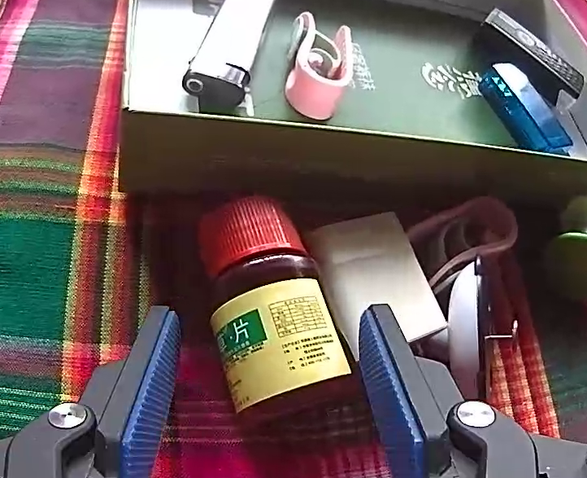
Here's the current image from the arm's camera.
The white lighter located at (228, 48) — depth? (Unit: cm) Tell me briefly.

The white lighter located at (228, 48) appears at a camera distance of 17.8 cm.

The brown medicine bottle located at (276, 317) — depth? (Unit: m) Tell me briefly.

The brown medicine bottle located at (276, 317) appears at a camera distance of 0.112 m.

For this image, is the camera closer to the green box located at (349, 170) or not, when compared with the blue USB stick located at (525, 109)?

Yes.

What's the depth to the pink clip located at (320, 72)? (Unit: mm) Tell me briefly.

The pink clip located at (320, 72) is at a depth of 184 mm.

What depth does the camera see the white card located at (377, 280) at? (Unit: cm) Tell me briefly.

The white card located at (377, 280) lies at roughly 13.9 cm from the camera.

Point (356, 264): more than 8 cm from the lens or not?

Yes.

